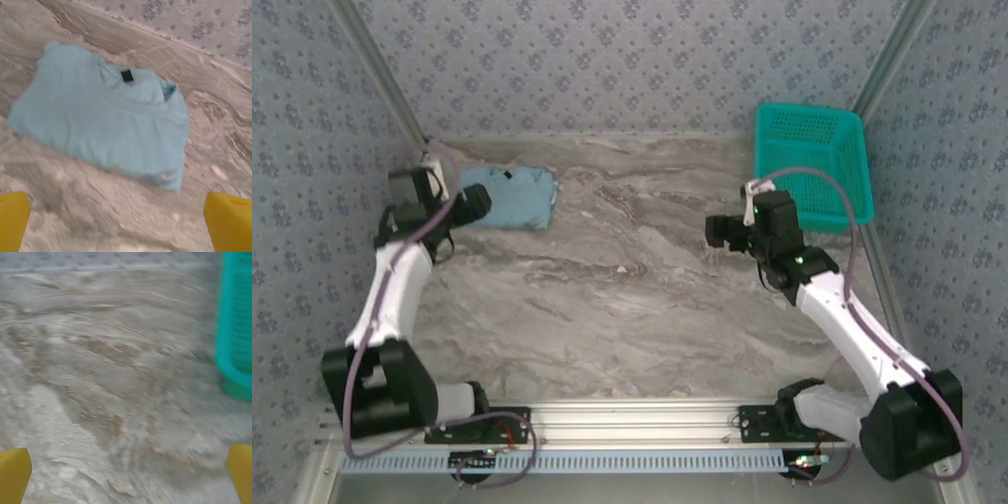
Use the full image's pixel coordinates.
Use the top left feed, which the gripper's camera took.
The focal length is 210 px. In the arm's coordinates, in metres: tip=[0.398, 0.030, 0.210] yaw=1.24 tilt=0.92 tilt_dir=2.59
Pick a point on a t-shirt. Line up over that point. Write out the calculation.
T-shirt: at (106, 126)
Going straight down, the gripper lands at: (74, 215)
Gap right in the picture ≈ 0.030 m
Gap up in the picture ≈ 0.111 m
Picture right, in the arm's axes = (cos(yaw), sin(yaw)) = (cos(1.24), sin(1.24)) = (0.325, 0.946)
Picture up, in the arm's axes = (-sin(yaw), cos(yaw)) = (-0.946, 0.325)
Move = gap right × picture right + gap up × picture up = 0.030 × (0.325, 0.946) + 0.111 × (-0.946, 0.325) = (-0.095, 0.064) m
Target = tip + move = (0.398, 0.030) + (-0.095, 0.064) = (0.303, 0.094) m
Length of the move = √((-0.095)² + 0.064²) = 0.115 m
Lined up before moving (within 0.02 m)? 0.115 ≥ 0.02, so no
